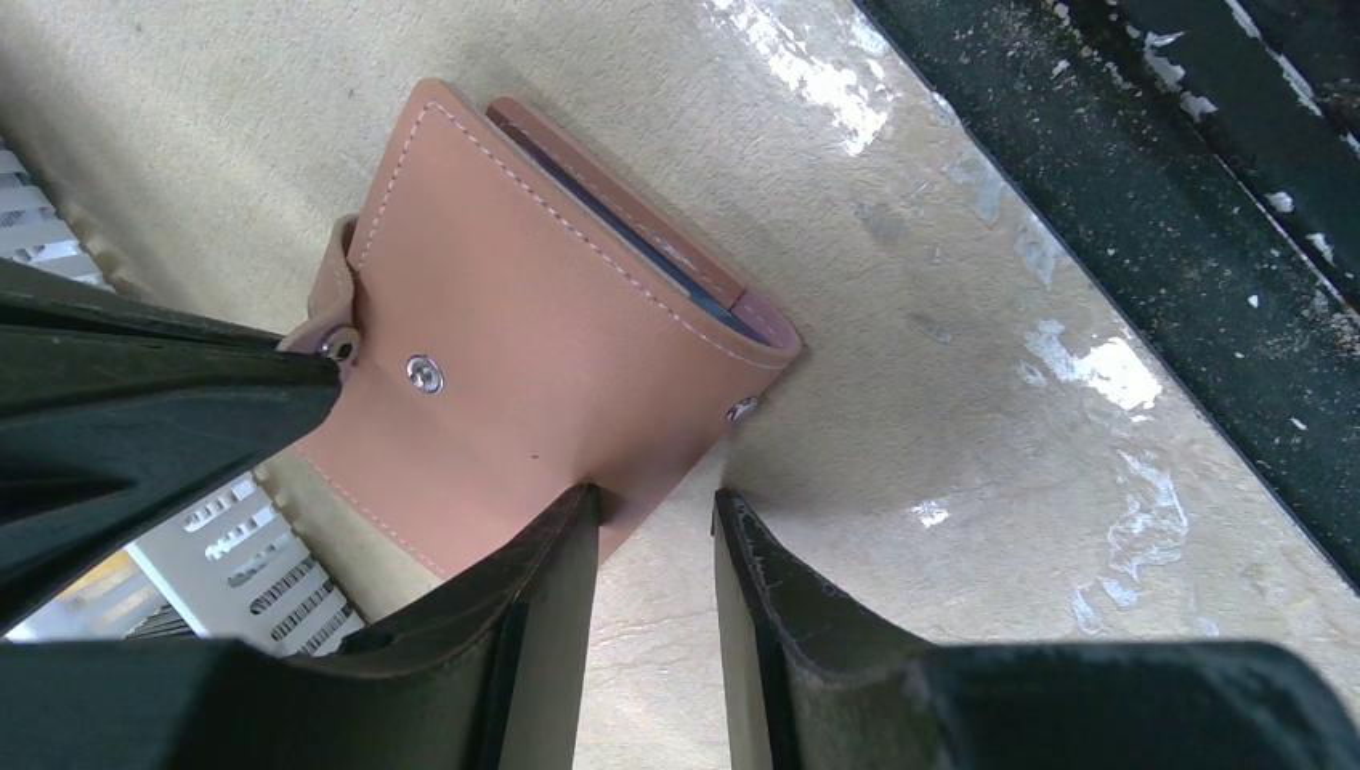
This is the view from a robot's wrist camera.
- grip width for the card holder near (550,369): 0.08 meters
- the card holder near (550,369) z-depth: 0.13 meters
